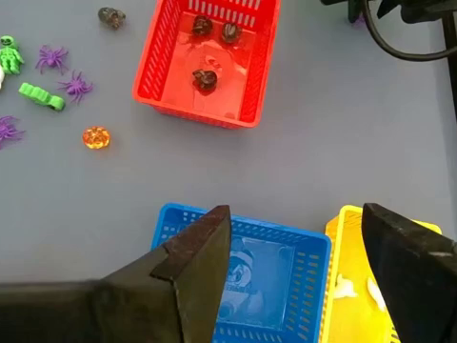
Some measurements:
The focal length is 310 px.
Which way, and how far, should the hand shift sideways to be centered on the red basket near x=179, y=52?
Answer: Left: 0.106 m
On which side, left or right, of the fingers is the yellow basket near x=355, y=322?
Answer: Right
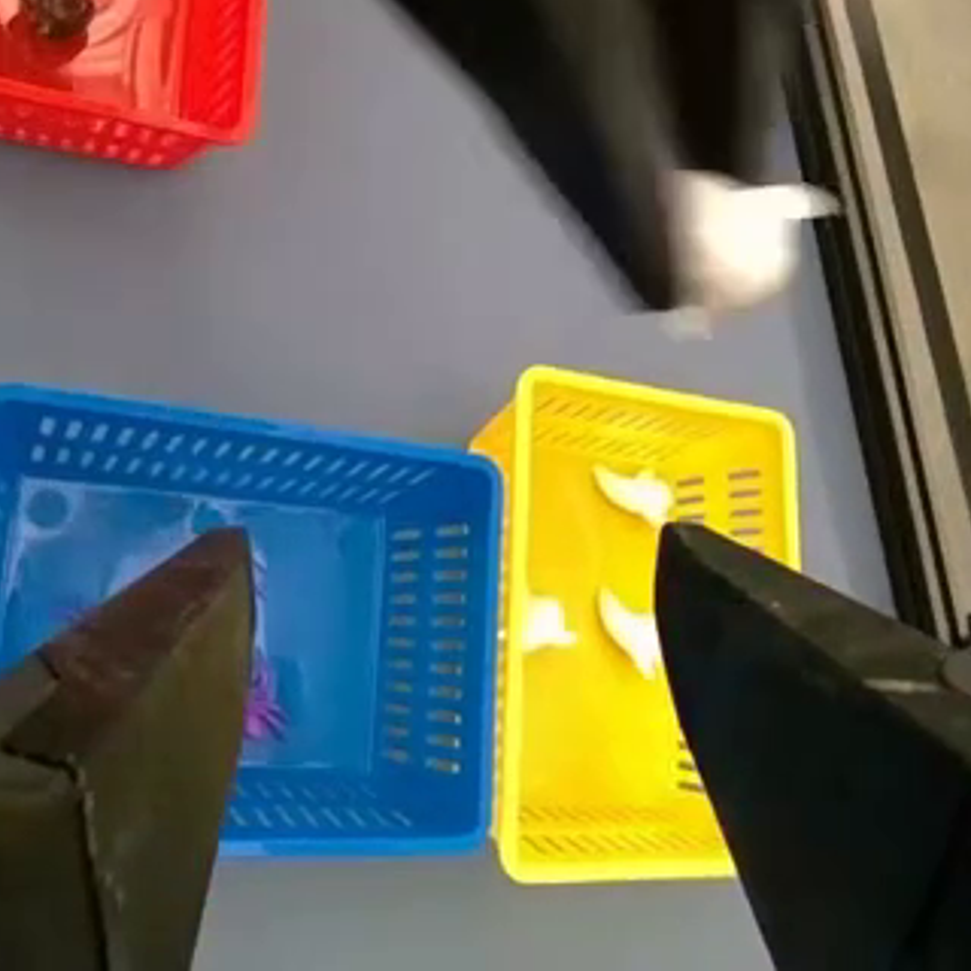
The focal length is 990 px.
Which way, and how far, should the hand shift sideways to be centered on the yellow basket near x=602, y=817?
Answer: Right: 0.073 m
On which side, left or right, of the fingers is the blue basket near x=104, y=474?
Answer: Left
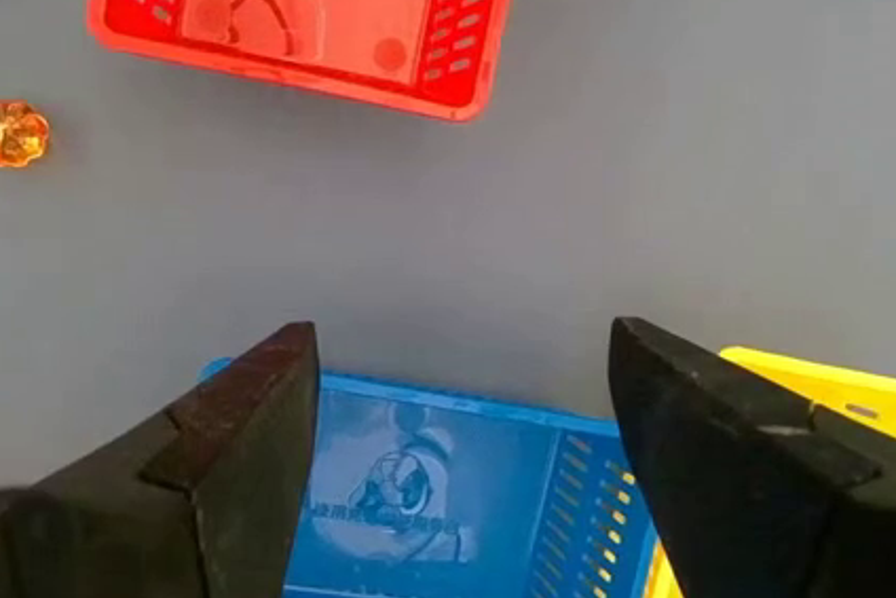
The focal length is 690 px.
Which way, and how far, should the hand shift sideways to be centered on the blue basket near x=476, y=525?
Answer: Right: 0.021 m
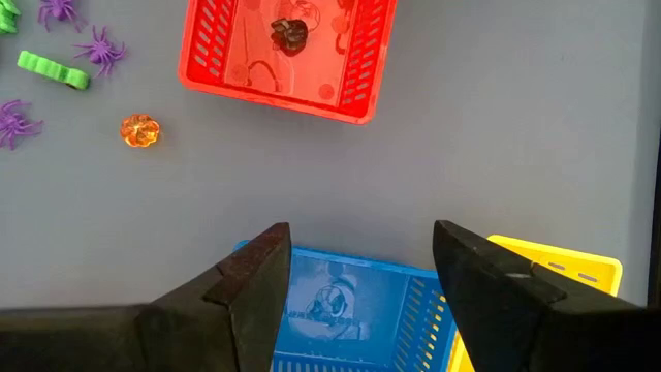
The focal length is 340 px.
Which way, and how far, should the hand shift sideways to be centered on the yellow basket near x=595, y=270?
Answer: Right: 0.190 m
